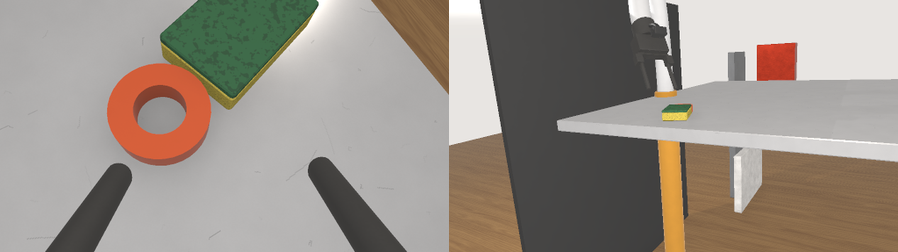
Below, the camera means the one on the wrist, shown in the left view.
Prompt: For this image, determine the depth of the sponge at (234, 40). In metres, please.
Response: I'd say 0.213 m.

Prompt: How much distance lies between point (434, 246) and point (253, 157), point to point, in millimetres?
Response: Straight line: 128 mm.

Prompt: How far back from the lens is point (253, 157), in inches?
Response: Roughly 8.6 in from the viewpoint.

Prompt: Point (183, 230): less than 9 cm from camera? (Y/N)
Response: N

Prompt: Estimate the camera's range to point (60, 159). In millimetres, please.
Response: I'd say 205 mm.

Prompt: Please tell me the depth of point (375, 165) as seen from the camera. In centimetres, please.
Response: I'd say 22.4 cm.

